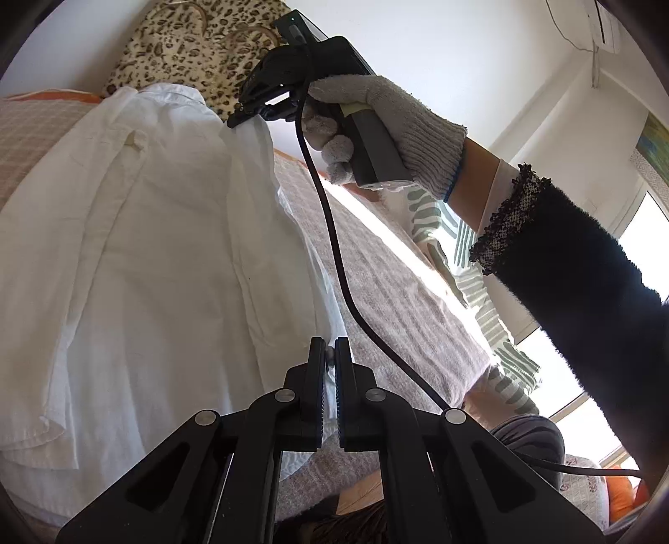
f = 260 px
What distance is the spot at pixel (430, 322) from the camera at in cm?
40.2 cm
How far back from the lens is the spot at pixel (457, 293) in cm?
65.6 cm
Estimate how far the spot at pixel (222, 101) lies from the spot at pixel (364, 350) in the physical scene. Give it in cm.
53.5 cm
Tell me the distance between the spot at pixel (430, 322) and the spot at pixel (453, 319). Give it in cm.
12.9 cm
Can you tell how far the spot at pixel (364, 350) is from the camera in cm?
24.5 cm
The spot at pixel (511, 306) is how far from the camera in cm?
111.5 cm
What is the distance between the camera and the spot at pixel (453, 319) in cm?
49.1 cm
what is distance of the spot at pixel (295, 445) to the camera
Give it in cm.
6.0 cm
